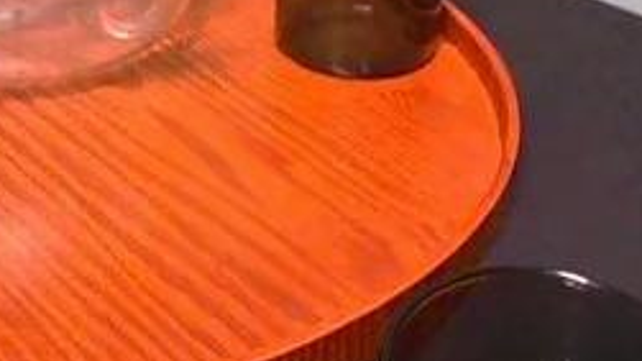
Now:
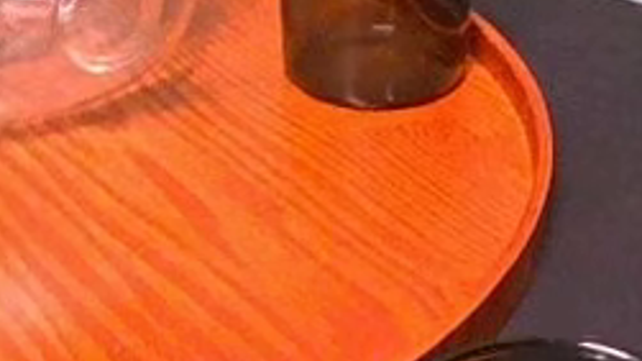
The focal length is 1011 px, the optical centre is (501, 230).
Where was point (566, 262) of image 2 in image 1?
[531, 209]
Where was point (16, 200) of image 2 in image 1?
[55, 148]
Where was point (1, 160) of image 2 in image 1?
[35, 113]
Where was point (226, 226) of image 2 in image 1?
[242, 173]
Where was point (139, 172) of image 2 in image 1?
[159, 127]
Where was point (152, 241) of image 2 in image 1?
[180, 184]
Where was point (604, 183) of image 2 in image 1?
[559, 145]
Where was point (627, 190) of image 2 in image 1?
[578, 152]
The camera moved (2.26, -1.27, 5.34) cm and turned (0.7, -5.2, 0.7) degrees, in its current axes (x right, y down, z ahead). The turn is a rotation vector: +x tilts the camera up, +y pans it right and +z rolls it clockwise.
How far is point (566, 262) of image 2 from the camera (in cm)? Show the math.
In image 1: (531, 209)
Lens distortion: small
With the camera's turn undone = (531, 209) rotated by (-0.7, 5.2, -0.7) degrees = (623, 220)
Shift in x = 623 − 566 = 57 px
Pixels from centre = 623 − 501 = 122 px
Depth = (focal length × move right − pixels from centre × move ahead) ÷ shift = (1011 × 2.26 − 122 × 5.34) ÷ 57 = (2284.86 − 651.48) ÷ 57 = 1633.38 ÷ 57 = 28.7 cm
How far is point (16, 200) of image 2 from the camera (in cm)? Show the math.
In image 1: (55, 148)
Lens distortion: small
With the camera's turn undone = (55, 148) rotated by (-0.7, 5.2, -0.7) degrees = (160, 168)
Shift in x = 160 − 16 = 144 px
Pixels from centre = 160 − 501 = -341 px
Depth = (focal length × move right − pixels from centre × move ahead) ÷ shift = (1011 × 2.26 − (-341) × 5.34) ÷ 144 = (2284.86 − (-1820.94)) ÷ 144 = 4105.8 ÷ 144 = 28.5 cm
